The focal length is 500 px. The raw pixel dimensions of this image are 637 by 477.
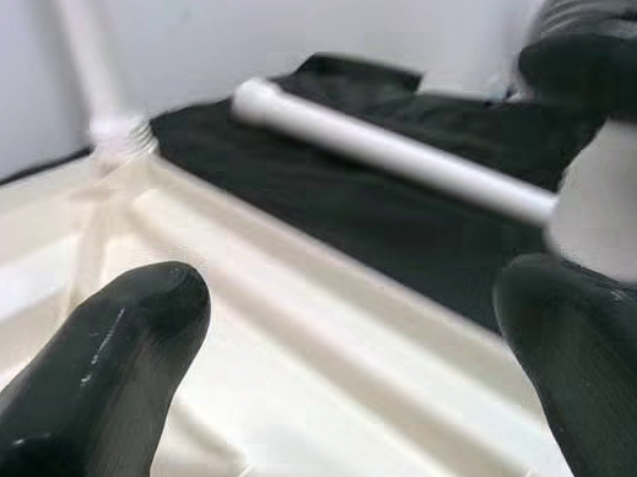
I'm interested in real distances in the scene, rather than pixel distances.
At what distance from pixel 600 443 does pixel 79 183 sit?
1.189ft

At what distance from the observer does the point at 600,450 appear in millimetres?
70

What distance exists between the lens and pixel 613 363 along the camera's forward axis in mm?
68

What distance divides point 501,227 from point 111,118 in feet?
0.969

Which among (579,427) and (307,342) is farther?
(307,342)

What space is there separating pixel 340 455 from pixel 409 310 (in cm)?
7.8

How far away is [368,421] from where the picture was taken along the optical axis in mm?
201

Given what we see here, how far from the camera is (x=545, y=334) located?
8.5 cm

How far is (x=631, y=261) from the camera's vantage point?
19.9 centimetres

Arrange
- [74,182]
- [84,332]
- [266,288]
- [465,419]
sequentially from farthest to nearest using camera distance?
[74,182] > [266,288] > [465,419] > [84,332]

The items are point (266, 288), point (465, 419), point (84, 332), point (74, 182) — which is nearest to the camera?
point (84, 332)

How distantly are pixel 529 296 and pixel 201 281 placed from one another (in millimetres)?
60

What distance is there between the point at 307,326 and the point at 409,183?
0.188 metres

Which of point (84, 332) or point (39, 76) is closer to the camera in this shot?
point (84, 332)

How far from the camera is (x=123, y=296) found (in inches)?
2.95

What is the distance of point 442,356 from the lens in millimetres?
220

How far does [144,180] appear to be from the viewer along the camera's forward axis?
366 mm

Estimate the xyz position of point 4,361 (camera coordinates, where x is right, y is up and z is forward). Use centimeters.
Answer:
(-15.1, -5.9, 23.5)

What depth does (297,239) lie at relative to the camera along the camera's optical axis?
0.914 feet

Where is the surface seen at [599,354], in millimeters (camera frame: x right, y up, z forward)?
(40, -16, 71)

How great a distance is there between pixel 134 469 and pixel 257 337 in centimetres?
17.9

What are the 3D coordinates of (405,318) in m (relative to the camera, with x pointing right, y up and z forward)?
(0.041, -0.038, 0.237)

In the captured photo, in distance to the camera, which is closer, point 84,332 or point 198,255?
point 84,332
